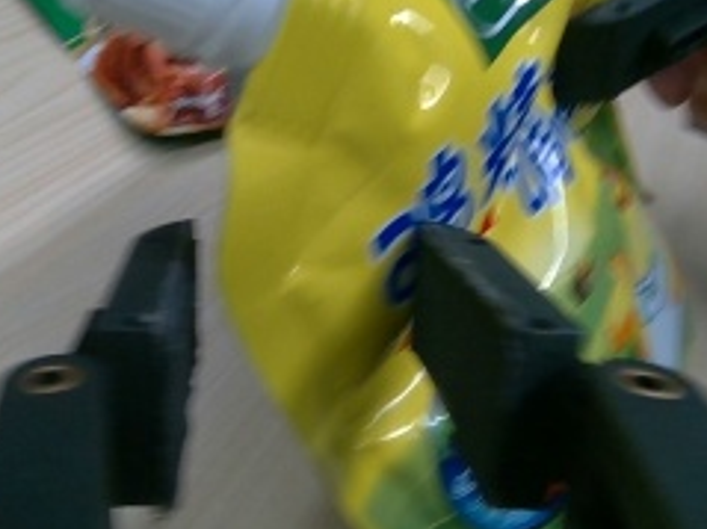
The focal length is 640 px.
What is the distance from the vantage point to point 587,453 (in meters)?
0.074

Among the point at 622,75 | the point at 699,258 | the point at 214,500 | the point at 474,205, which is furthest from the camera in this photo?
the point at 699,258

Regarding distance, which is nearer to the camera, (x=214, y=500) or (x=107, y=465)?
(x=107, y=465)

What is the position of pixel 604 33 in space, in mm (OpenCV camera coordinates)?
(56, -52, 152)

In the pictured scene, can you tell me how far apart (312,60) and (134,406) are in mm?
61

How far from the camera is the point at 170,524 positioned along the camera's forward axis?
0.173m

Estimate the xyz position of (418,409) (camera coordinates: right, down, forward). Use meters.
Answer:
(0.011, 0.027, 0.123)

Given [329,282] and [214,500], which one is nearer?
[329,282]

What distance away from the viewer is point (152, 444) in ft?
0.250

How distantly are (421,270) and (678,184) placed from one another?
1.040ft

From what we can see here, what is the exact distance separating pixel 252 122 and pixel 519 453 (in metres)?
0.063

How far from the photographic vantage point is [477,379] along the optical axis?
0.083 metres

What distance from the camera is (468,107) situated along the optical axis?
0.124 m

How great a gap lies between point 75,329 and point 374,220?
12.9cm

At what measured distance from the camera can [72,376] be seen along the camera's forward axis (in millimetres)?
67

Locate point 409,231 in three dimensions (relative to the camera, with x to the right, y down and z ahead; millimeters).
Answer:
(9, -6, 117)

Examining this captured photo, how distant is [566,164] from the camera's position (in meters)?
0.151

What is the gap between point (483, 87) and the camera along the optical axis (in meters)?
0.128

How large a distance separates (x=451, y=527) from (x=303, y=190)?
68mm

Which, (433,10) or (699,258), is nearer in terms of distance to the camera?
(433,10)

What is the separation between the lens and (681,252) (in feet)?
1.076

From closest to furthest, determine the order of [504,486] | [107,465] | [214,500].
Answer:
1. [107,465]
2. [504,486]
3. [214,500]

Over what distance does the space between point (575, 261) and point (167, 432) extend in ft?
0.336
